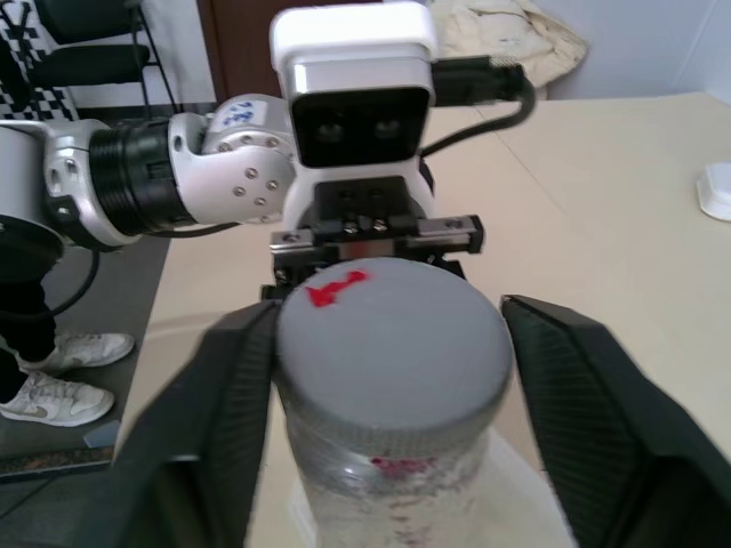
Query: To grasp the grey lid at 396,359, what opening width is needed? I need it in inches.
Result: ~1.8 in
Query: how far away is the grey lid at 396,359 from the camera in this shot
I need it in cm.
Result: ~8.9 cm
